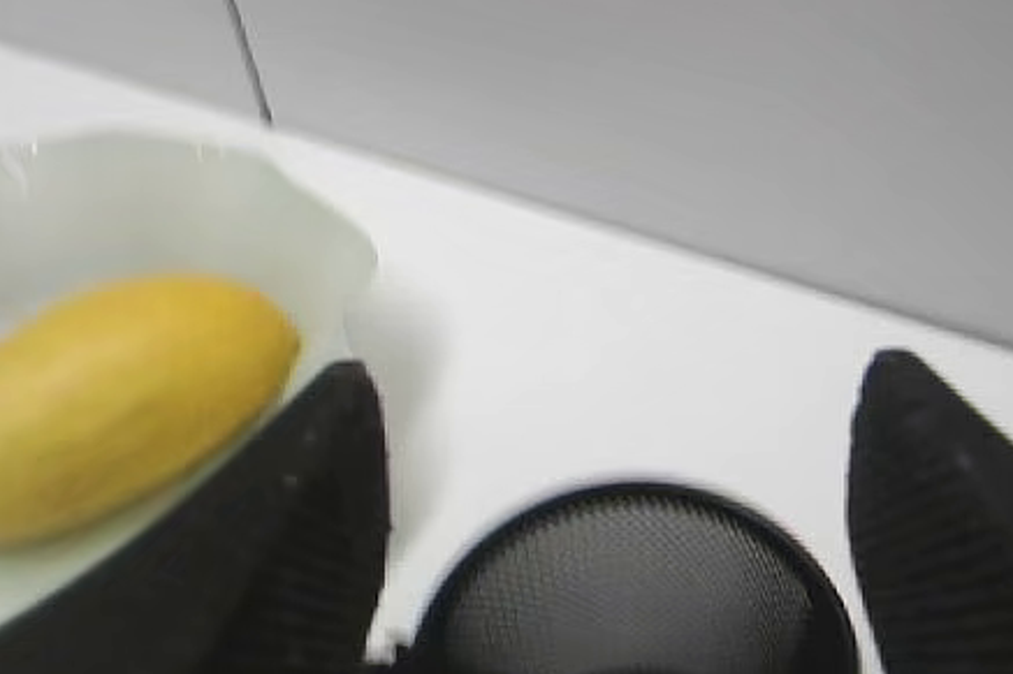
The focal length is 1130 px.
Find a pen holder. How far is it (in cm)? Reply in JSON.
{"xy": [631, 638], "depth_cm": 22.5}
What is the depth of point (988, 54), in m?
0.309
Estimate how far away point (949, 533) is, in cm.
9.3
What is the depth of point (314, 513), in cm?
9.5
